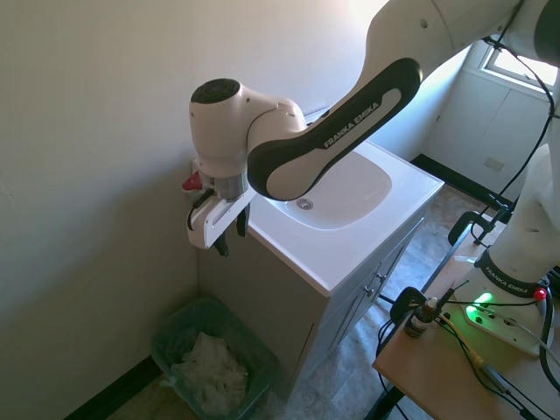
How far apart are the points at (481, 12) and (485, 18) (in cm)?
1.2
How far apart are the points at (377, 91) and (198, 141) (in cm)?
26.4
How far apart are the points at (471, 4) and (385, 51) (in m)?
0.11
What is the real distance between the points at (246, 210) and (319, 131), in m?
0.31
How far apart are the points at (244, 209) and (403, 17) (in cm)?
42.5
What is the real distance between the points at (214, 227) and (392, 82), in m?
0.36
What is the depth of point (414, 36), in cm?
42.4
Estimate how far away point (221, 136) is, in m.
0.50
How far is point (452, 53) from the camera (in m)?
0.46
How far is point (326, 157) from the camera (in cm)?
46.5
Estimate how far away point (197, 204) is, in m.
0.56
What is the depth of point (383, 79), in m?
0.42
